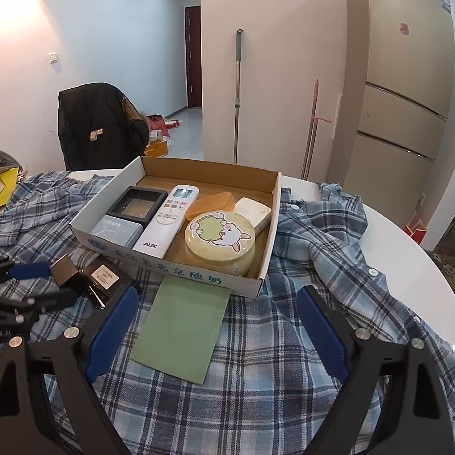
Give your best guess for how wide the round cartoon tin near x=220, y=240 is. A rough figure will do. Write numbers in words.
Sixty-eight millimetres.
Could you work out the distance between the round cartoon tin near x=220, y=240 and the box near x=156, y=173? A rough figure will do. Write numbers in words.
Two hundred twenty-five millimetres.
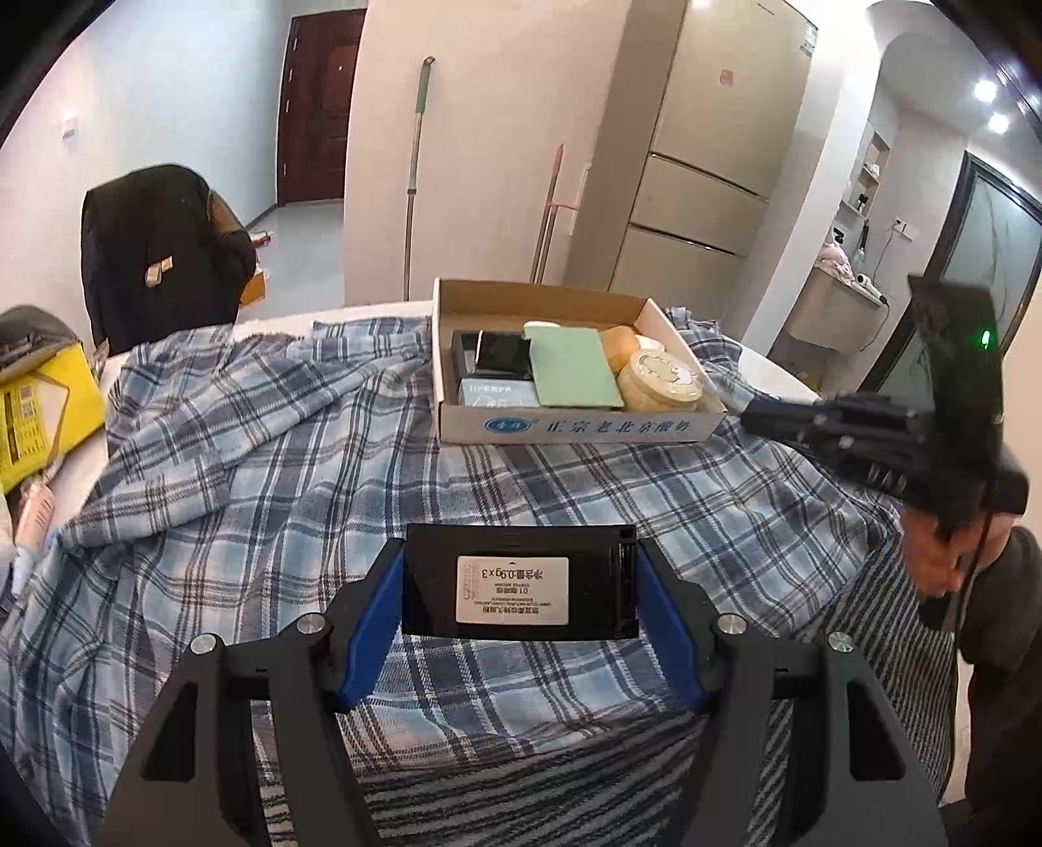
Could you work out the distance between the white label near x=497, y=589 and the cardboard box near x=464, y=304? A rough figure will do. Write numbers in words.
Three hundred forty-three millimetres.
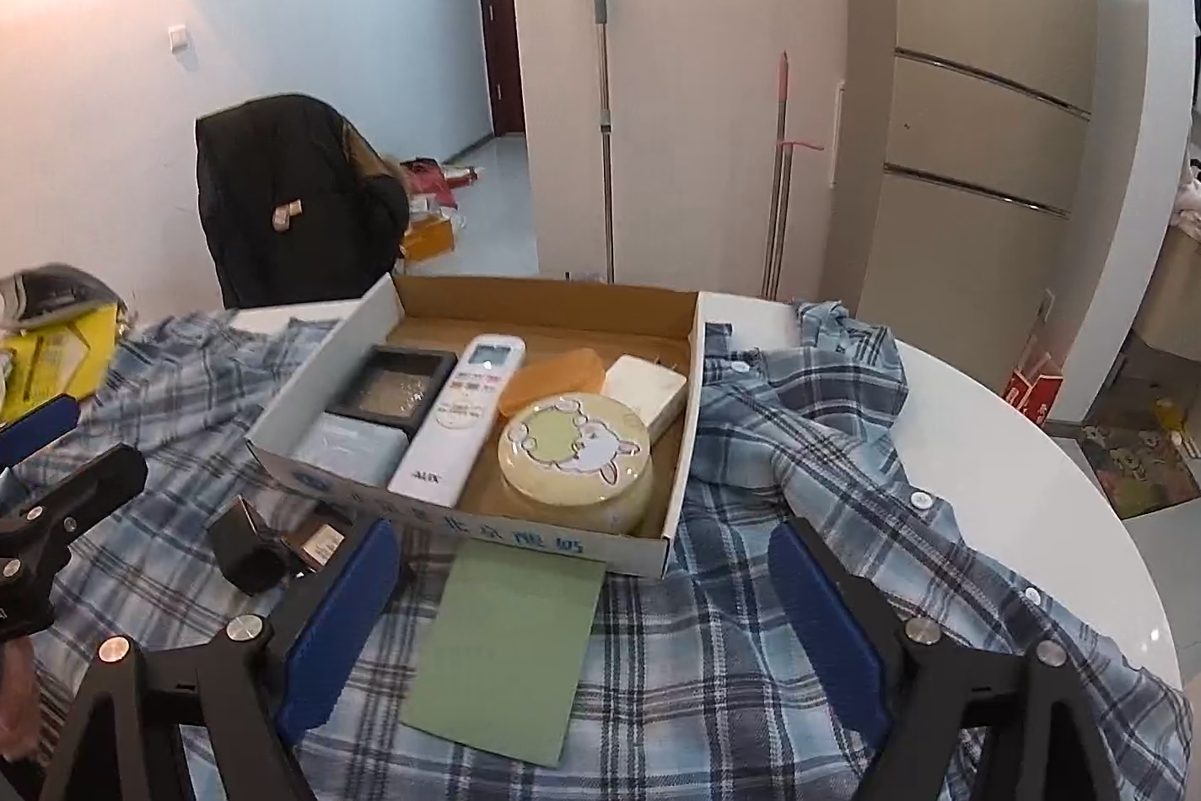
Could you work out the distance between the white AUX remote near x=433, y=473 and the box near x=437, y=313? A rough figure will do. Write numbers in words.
One hundred sixty-eight millimetres.
